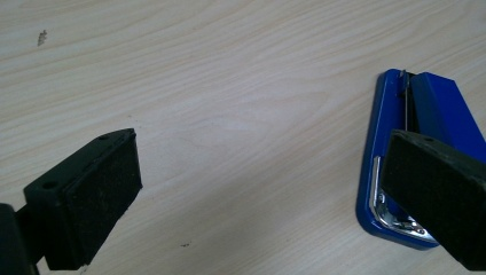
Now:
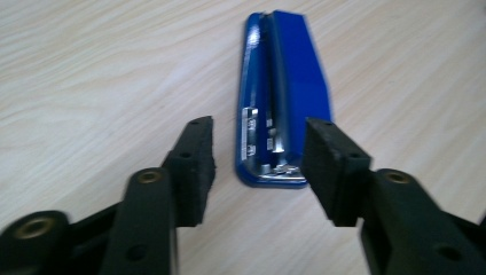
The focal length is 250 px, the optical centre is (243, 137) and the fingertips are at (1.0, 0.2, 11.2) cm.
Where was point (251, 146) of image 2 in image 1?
[382, 195]
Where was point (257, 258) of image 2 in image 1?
out of view
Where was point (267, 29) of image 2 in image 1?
[408, 86]
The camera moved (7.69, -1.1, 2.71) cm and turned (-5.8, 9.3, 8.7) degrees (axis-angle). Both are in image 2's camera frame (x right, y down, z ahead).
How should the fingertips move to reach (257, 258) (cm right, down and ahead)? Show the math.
Match in image 1: out of view, so can't triangulate
Depth ≈ 15.5 cm
Right of the camera = (x - centre x) * depth / focal length = (257 - 243) * 15.5 / 250 = 0.9 cm
Down from the camera = (y - centre y) * depth / focal length = (258 - 137) * 15.5 / 250 = 7.5 cm
Offset = (right, down, depth) - fingertips = (0.9, 7.5, 15.5) - (1.0, 0.2, 11.2) = (-0.1, 7.3, 4.3) cm
Is that point where the fingertips would close? no
